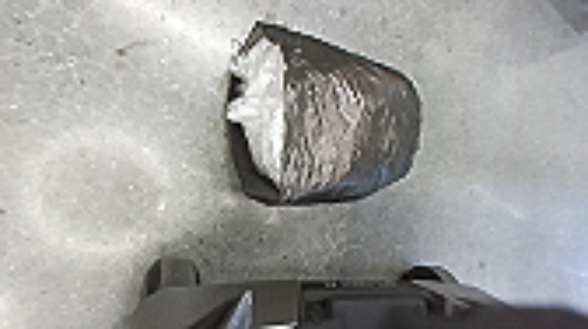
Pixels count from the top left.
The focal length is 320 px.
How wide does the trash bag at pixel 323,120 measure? 33.2 cm
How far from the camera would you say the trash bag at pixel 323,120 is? 47.9 cm
